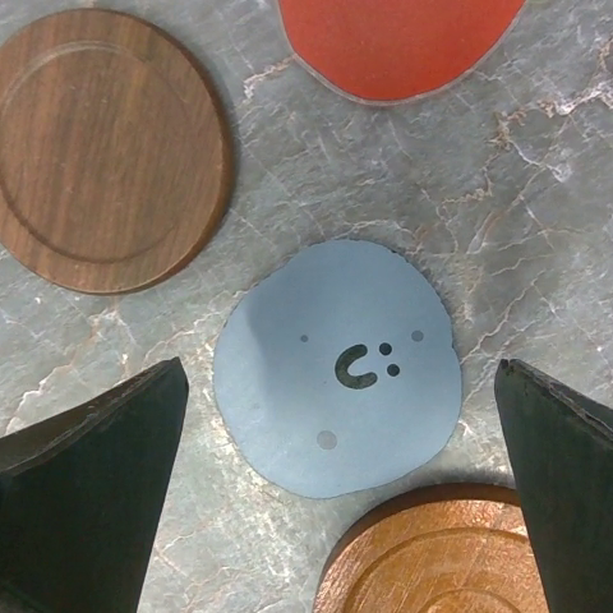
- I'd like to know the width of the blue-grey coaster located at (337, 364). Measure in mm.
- approx. 83 mm
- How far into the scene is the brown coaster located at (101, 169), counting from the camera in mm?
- approx. 177 mm
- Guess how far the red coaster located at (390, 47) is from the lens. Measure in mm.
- approx. 167 mm
